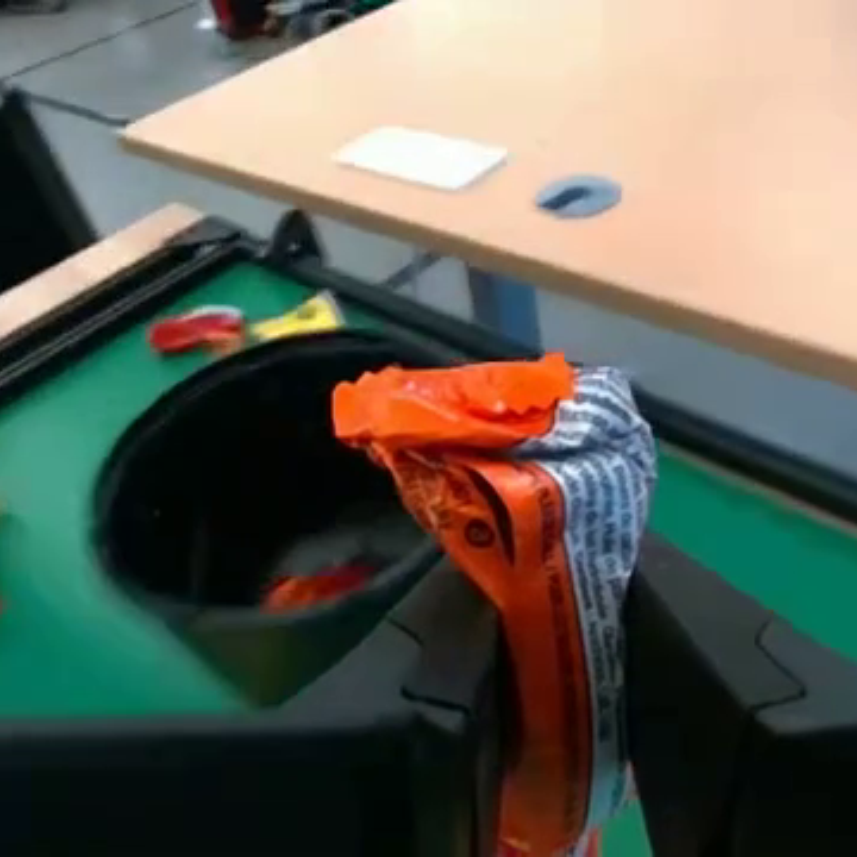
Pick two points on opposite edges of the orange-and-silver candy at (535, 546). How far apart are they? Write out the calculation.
Real size ≈ 5.4 cm
Edge pixels: (466, 364), (626, 782)
Size in pixels = √((626 - 466)² + (782 - 364)²) = 448 px
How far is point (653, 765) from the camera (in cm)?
8.4
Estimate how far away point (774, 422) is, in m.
0.483
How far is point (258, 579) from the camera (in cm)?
42.8
